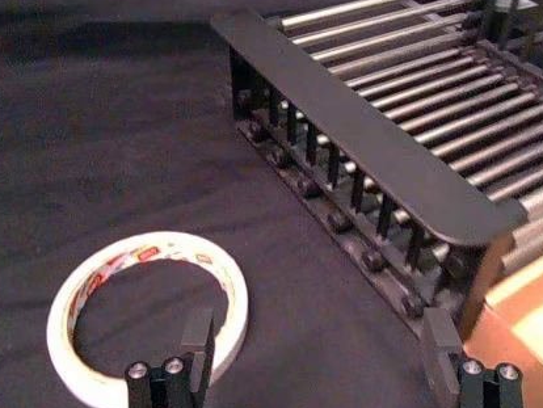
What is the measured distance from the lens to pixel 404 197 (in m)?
0.190

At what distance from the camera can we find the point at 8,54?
46.0 centimetres

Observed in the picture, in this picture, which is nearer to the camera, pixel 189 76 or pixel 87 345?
pixel 87 345

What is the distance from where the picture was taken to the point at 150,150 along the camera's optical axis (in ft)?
1.168

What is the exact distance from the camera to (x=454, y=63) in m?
0.410

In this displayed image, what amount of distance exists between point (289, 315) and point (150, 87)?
0.790ft

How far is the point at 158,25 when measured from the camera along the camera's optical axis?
1.640 ft

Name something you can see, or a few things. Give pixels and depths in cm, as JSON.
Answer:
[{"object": "crate", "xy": [370, 129], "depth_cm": 22.2}]

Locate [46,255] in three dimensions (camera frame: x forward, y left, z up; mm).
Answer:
(290, 122, -28)

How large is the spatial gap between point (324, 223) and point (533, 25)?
9.24 inches

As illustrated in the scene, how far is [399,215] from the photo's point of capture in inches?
11.26

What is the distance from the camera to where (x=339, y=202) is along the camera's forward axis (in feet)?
0.935

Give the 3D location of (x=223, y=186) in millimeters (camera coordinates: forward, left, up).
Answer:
(328, 30, 11)

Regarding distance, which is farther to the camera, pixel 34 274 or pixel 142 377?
pixel 34 274

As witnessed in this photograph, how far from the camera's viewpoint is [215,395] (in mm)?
231

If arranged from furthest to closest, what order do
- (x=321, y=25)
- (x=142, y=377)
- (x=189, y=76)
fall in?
(x=189, y=76) → (x=321, y=25) → (x=142, y=377)

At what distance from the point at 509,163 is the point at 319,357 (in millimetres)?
175

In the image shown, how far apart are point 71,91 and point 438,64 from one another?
0.300m
